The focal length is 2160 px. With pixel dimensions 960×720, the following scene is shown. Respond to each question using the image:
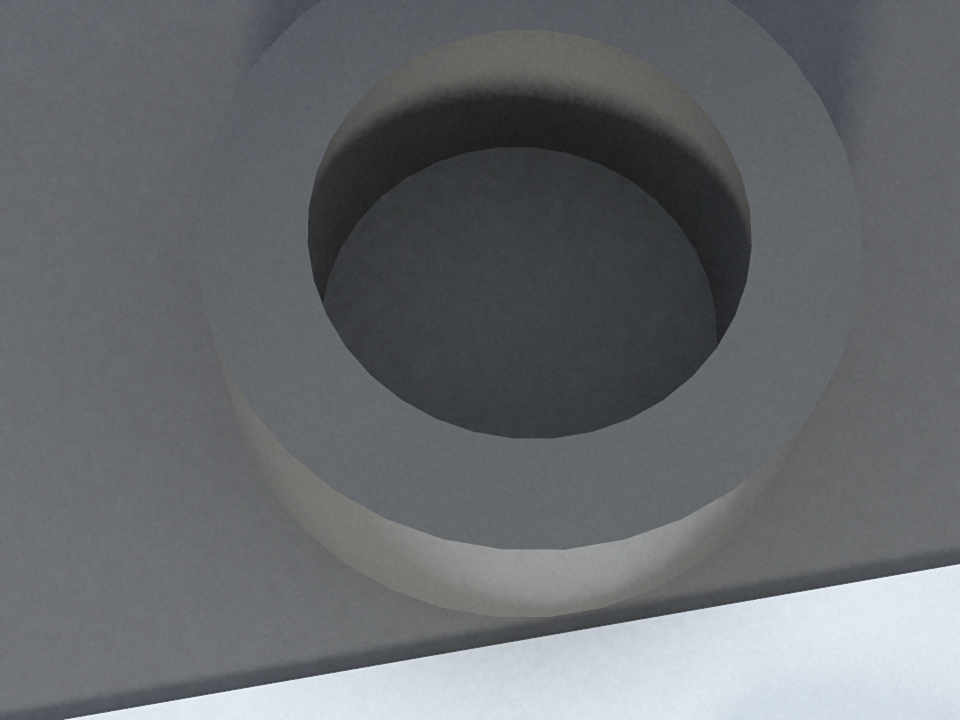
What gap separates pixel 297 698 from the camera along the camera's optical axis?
1.274 ft

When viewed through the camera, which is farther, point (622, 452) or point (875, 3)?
point (875, 3)

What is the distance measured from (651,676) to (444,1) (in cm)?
12.7

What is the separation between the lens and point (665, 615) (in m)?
0.395

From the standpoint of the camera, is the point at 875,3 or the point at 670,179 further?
the point at 875,3

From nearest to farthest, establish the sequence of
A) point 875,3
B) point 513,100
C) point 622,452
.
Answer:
1. point 622,452
2. point 513,100
3. point 875,3

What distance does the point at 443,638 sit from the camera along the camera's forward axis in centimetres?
39.4

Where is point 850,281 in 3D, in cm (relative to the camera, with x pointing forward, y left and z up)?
(36.7, -6.3, 1.3)

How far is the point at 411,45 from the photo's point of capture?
1.249ft

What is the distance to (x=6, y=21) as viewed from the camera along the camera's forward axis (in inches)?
17.10

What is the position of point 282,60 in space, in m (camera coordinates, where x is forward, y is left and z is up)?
(0.379, 0.035, 0.053)

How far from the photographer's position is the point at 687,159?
1.305 feet

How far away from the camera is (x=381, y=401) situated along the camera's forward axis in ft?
1.175

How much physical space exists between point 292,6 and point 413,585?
4.92 inches

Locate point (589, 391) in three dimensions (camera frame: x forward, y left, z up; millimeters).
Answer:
(410, -21, -6)

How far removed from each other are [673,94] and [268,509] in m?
0.106

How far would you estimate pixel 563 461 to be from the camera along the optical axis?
1.166ft

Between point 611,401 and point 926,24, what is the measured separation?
0.104 metres

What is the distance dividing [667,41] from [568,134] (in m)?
0.043

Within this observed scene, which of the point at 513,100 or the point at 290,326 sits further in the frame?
the point at 513,100

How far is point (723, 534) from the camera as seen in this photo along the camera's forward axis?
39.2 cm

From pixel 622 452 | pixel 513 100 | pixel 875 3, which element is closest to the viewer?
pixel 622 452
